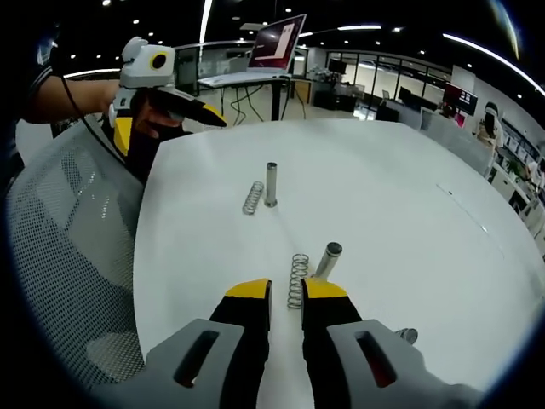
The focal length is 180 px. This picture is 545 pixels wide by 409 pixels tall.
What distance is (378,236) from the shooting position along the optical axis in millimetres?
196

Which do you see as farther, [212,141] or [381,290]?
[212,141]

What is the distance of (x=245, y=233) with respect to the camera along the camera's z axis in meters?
0.195

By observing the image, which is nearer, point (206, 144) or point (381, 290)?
point (381, 290)

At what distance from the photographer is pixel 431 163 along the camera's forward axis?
1.378ft

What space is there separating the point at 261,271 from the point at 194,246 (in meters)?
0.078

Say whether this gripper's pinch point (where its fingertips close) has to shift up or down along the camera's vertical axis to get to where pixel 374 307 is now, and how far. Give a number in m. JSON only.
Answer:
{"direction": "down", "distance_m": 0.035}

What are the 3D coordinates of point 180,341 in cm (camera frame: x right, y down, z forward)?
(-3.5, 4.9, 4.2)

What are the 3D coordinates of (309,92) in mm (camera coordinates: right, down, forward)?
(813, -2998, 4246)

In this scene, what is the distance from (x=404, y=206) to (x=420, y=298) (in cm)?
15.9

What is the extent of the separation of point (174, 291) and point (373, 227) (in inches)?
9.24

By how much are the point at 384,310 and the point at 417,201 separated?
22.3cm

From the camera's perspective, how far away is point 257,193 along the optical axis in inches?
9.66

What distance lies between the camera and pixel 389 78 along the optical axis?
3.582 meters

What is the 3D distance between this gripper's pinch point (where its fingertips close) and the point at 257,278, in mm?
38

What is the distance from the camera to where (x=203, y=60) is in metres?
3.839

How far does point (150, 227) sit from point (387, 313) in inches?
11.25

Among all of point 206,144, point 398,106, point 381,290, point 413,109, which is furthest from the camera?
point 398,106

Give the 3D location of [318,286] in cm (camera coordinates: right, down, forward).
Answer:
(2.2, 4.9, 9.4)

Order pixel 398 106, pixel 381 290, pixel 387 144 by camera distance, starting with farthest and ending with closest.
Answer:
pixel 398 106 > pixel 387 144 > pixel 381 290

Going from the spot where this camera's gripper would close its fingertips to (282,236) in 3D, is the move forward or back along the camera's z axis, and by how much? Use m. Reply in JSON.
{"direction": "forward", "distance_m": 0.068}

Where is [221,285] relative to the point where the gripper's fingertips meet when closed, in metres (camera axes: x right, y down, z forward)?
(-0.056, 0.014, 0.019)

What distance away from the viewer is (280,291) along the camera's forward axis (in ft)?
0.473

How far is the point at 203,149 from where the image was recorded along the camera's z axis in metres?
0.366

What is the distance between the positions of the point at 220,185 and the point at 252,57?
2.350 ft

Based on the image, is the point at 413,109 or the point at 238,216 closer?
the point at 238,216

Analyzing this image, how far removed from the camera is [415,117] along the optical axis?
9.525 feet
